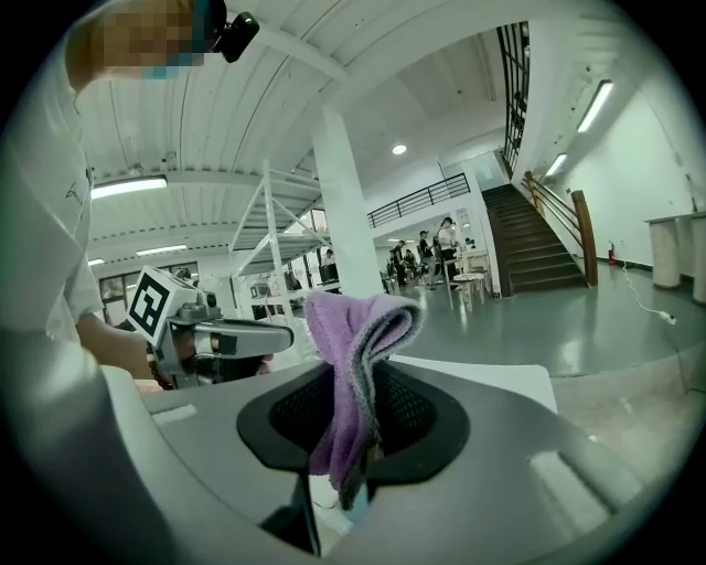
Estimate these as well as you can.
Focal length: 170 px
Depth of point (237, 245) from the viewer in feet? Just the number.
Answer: 6.9
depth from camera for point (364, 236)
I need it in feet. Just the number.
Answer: 4.1
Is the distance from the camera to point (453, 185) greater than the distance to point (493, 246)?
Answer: Yes.
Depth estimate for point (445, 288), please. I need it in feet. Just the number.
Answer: 11.7
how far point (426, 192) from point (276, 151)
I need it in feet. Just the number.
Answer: 17.8
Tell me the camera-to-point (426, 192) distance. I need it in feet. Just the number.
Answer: 17.9
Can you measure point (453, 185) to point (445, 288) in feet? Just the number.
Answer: 13.2
